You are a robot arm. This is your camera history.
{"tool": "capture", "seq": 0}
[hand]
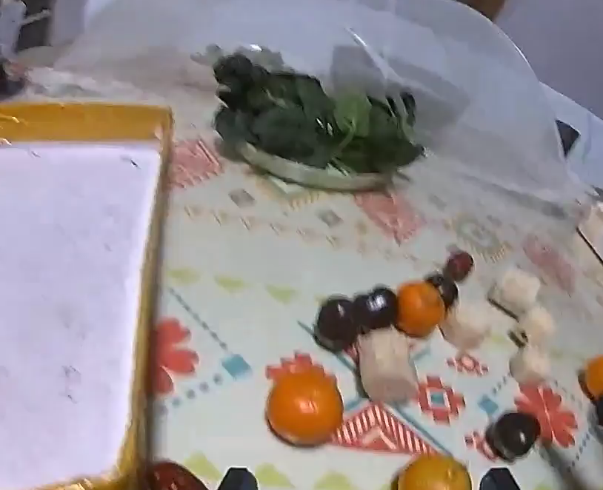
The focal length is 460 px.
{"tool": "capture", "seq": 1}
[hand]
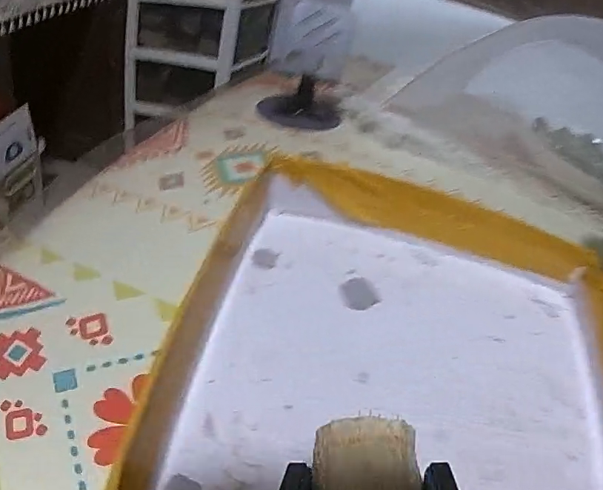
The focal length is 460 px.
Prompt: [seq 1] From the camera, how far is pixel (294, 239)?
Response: roughly 279 mm

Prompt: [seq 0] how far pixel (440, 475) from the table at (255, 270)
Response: roughly 167 mm

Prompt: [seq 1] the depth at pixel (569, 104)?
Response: roughly 441 mm

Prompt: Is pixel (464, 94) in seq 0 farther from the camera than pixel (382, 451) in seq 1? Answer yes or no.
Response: yes

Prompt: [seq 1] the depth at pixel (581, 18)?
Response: roughly 385 mm

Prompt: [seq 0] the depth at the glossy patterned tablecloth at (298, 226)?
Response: roughly 339 mm

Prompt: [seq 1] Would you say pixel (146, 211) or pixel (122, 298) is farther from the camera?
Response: pixel (146, 211)

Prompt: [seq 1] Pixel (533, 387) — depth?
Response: roughly 219 mm

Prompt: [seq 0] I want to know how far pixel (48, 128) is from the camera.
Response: roughly 340 mm

